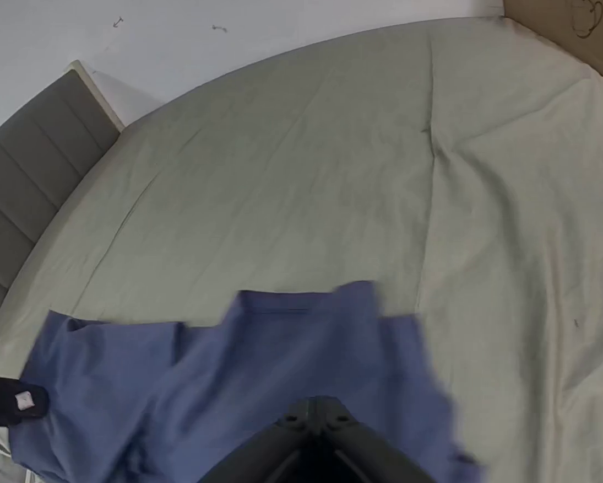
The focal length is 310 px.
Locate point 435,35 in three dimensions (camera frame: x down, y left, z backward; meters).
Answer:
(-0.526, -0.325, -0.636)

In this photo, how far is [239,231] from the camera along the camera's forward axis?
0.353m

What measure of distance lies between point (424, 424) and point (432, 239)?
154 mm

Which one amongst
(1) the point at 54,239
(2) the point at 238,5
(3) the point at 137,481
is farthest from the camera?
(2) the point at 238,5

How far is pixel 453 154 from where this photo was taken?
31.5cm

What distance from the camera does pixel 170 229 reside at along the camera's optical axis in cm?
41.4

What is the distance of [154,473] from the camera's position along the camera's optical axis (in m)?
0.183

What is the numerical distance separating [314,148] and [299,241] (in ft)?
0.548

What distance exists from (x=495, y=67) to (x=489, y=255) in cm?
43.5

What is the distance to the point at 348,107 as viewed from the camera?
0.468m

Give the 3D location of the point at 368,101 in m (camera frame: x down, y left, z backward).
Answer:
(-0.226, -0.105, -0.465)

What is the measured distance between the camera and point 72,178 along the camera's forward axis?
89.1cm

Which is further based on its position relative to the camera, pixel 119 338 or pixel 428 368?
pixel 119 338

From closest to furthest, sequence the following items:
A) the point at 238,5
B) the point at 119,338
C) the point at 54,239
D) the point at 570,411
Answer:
the point at 570,411, the point at 119,338, the point at 54,239, the point at 238,5

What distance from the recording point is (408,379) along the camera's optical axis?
0.180m

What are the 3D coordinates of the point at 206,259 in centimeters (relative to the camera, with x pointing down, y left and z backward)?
(1.9, 10.8, -34.3)

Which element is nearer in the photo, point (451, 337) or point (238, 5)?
point (451, 337)

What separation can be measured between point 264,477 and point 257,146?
47.5 cm

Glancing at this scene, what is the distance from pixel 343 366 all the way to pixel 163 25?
118.9 centimetres

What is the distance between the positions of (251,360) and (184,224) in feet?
0.818

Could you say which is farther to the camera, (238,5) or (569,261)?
(238,5)

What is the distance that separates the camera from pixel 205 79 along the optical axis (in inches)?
40.65

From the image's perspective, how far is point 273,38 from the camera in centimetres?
90.9
